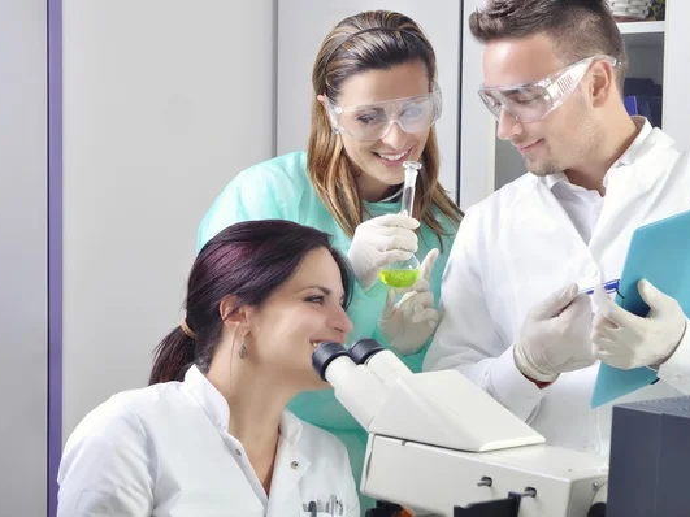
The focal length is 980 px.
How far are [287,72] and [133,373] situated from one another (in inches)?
40.0

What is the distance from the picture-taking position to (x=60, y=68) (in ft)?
8.06

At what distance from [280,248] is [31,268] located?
3.36 ft

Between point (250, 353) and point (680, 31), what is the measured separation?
4.49ft

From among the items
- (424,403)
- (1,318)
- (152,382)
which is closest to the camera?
(424,403)

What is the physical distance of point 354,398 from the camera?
118 cm

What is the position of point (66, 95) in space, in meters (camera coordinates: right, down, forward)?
(-0.71, -0.42, 2.50)

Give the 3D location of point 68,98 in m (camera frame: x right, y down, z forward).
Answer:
(-0.71, -0.41, 2.50)

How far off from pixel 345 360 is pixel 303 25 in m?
1.90

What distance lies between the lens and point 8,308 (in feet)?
7.97

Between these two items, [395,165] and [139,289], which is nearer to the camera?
[395,165]

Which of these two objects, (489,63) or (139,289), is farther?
(139,289)

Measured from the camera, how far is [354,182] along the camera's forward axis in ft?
6.88

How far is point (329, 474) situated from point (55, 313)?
3.48 feet

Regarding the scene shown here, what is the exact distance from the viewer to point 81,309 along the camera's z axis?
101 inches

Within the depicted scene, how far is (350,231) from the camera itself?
2.08 metres

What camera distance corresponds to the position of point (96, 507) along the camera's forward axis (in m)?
1.43

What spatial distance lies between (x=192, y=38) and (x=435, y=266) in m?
1.17

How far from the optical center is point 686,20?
233cm

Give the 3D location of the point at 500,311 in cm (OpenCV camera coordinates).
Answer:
(30, 10, 187)

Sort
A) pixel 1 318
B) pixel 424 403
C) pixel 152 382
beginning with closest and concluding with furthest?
pixel 424 403, pixel 152 382, pixel 1 318

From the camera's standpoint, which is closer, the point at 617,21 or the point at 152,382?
the point at 152,382

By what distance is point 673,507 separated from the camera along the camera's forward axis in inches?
33.6
